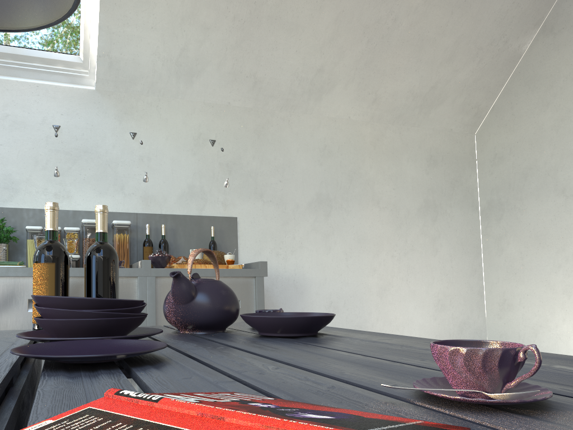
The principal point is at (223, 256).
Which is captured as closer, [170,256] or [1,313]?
[1,313]

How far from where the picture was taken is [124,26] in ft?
10.7

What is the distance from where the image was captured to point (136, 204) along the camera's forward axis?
3542 mm

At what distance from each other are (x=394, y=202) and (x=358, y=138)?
639 millimetres

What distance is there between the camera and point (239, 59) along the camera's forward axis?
11.8ft

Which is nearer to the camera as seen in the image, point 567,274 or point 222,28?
point 222,28

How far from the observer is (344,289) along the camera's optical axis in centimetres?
403

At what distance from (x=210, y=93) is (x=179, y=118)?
309mm

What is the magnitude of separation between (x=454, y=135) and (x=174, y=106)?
2630 mm

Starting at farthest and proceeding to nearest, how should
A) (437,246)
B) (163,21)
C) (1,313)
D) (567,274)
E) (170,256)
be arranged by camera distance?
1. (437,246)
2. (567,274)
3. (163,21)
4. (170,256)
5. (1,313)

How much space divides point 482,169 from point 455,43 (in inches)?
47.4

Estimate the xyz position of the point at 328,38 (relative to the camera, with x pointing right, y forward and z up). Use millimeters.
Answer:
(777, 3641, 1624)

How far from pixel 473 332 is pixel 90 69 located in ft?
12.7

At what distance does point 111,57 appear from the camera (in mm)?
3388

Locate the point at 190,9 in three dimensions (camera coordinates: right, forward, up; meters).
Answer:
(-0.22, 3.29, 1.66)

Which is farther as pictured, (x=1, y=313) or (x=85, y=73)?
(x=85, y=73)

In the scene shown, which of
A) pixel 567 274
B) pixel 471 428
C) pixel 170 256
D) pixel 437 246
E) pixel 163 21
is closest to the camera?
pixel 471 428

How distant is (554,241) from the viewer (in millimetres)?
3860

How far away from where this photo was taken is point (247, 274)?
316 centimetres

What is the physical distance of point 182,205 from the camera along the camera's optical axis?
144 inches

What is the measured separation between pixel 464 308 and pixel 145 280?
3032 millimetres

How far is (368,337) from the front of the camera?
1.09 m

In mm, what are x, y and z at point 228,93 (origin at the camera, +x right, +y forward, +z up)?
(29, 3761, 1256)
